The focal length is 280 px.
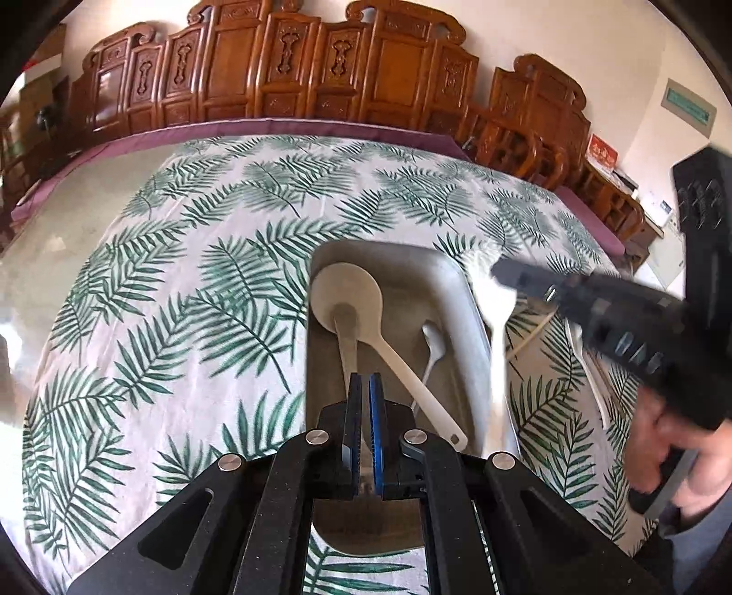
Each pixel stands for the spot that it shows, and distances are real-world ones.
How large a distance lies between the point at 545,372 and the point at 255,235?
33.6cm

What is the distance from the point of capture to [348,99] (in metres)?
0.91

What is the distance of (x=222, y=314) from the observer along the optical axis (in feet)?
0.70

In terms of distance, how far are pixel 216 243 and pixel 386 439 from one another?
0.27 meters

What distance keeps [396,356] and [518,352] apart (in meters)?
0.14

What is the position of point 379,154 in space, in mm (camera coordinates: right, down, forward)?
(27, -298, 477)

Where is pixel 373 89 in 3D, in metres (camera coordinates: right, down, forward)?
(0.031, -0.909, 0.889)

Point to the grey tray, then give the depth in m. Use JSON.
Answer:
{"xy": [457, 284], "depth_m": 0.220}

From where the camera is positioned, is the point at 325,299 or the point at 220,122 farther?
the point at 220,122

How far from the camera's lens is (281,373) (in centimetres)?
19.6

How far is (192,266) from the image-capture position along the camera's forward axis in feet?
0.78

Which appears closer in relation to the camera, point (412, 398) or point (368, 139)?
point (412, 398)

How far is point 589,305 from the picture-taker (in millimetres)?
87

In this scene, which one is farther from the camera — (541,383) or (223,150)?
(223,150)

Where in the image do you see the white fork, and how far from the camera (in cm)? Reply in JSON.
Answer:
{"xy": [496, 338], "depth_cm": 16.9}

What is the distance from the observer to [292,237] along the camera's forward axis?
28.8 cm

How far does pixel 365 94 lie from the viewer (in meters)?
0.90

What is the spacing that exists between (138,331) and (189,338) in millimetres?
56

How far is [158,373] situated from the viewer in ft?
0.56
